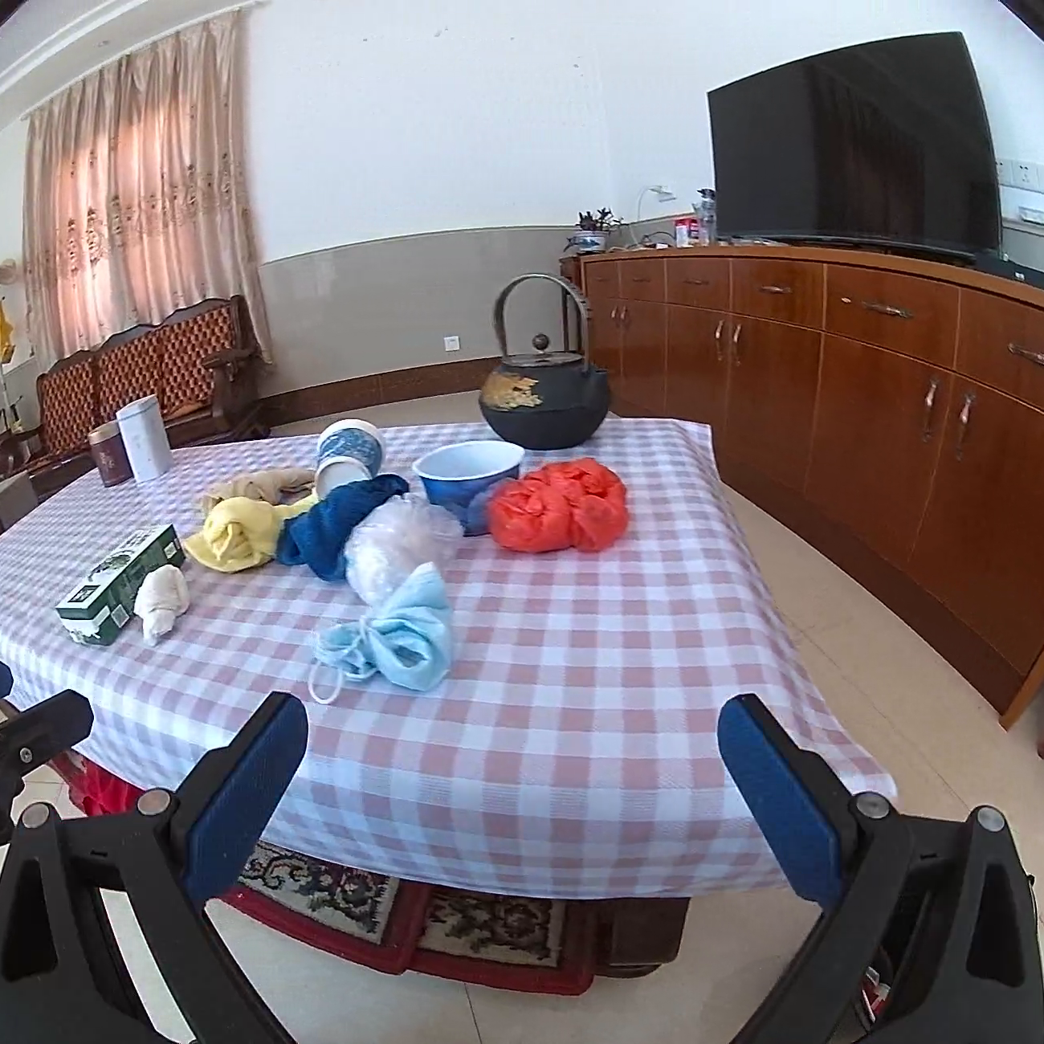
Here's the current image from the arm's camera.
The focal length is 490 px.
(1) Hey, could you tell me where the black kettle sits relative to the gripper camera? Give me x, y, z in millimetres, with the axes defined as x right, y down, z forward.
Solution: (36, -153, 476)
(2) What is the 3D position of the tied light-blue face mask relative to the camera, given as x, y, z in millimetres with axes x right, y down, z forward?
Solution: (-56, 43, 243)
